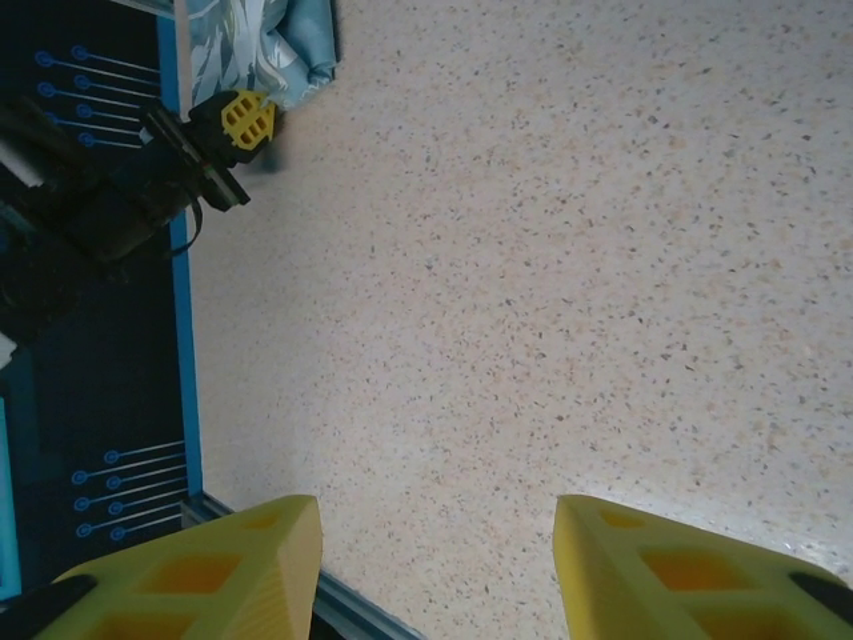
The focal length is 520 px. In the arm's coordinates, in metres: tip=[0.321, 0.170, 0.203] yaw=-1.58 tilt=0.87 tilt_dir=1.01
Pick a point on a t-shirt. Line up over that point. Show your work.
T-shirt: at (273, 42)
Spot straight below the gripper: (747, 387)
Offset right in the image ≈ -0.318 m
Offset up in the image ≈ 0.245 m
Image right, in the arm's axes = (cos(yaw), sin(yaw)) = (cos(-1.58), sin(-1.58)) = (-0.009, -1.000)
Image up, in the arm's axes = (-sin(yaw), cos(yaw)) = (1.000, -0.009)
Move = offset right × image right + offset up × image up = -0.318 × (-0.009, -1.000) + 0.245 × (1.000, -0.009) = (0.248, 0.316) m
Goal = tip + move = (0.321, 0.170) + (0.248, 0.316) = (0.569, 0.486) m
Length of the move = √(0.248² + 0.316²) = 0.402 m
Lined up before moving (within 0.02 m)? 0.402 ≥ 0.02, so no
